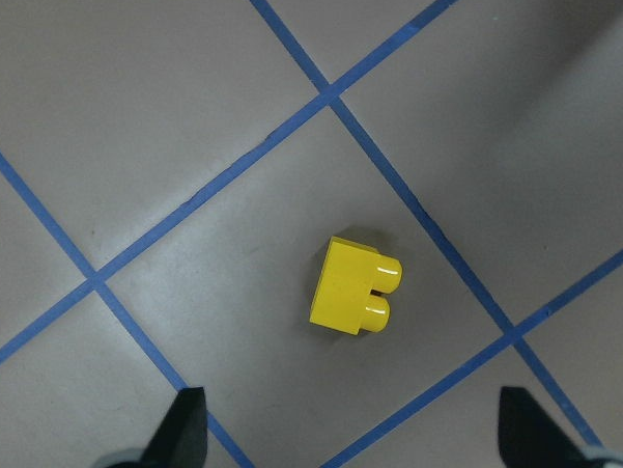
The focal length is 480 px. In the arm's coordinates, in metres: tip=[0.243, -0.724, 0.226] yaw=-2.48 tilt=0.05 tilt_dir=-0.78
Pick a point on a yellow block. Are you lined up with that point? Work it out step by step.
Yellow block: pixel (344, 306)
Spot straight below the gripper: (339, 282)
Offset right in the image ≈ 0.003 m
Offset up in the image ≈ -0.019 m
Image right, in the arm's axes = (cos(yaw), sin(yaw)) = (cos(-2.48), sin(-2.48)) = (-0.789, -0.614)
Image up, in the arm's axes = (-sin(yaw), cos(yaw)) = (0.614, -0.789)
Move = offset right * image right + offset up * image up = 0.003 * (-0.789, -0.614) + (-0.019) * (0.614, -0.789) = (-0.014, 0.013) m
Goal = tip + move = (0.243, -0.724) + (-0.014, 0.013) = (0.229, -0.711) m
Distance to move = sqrt((-0.014)^2 + 0.013^2) = 0.019 m
Lined up (within 0.02 m)? 0.019 < 0.02, so yes
